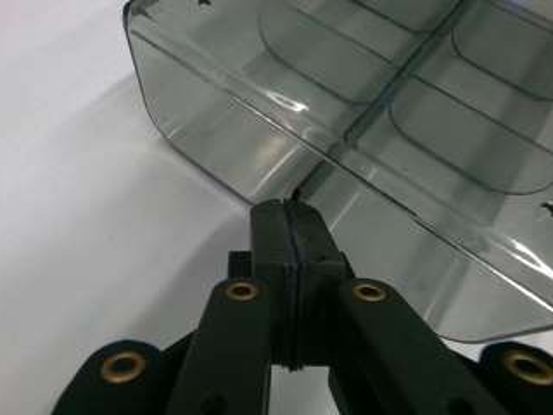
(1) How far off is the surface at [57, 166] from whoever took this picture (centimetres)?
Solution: ~12.6 cm.
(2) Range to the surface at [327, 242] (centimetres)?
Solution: ~8.5 cm.
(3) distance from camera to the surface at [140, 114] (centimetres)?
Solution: ~14.0 cm.
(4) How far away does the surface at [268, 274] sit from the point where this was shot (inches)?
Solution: ~3.1 in.
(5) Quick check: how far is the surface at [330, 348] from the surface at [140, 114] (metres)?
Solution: ~0.110 m.
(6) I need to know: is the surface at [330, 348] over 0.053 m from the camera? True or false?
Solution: True.
